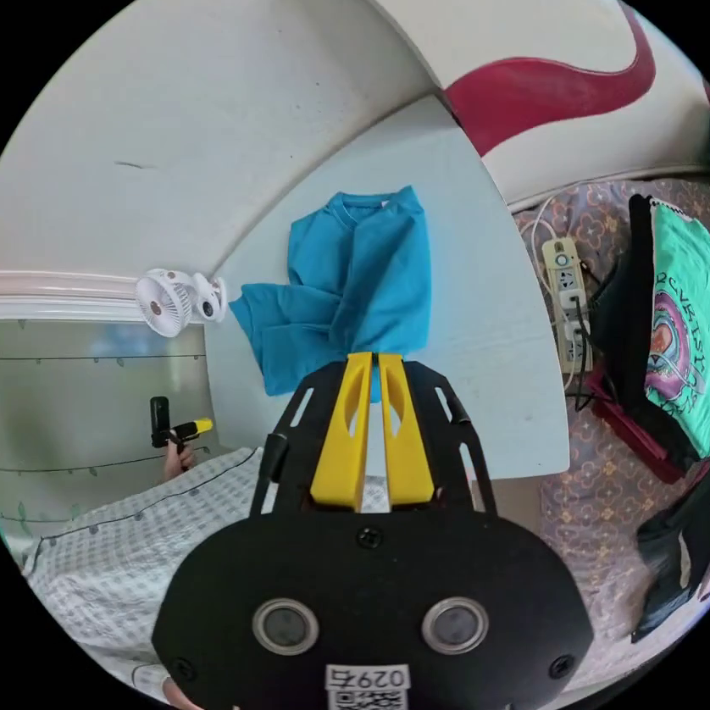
Ranking point x=274, y=471 and point x=183, y=237 by depth, the farther comes out as point x=183, y=237.
As for point x=280, y=518 and point x=541, y=180, the farther away is point x=541, y=180.
Point x=228, y=225 lies at roughly 0.554 m from the camera.
The depth of point x=355, y=286 is 0.327 m.
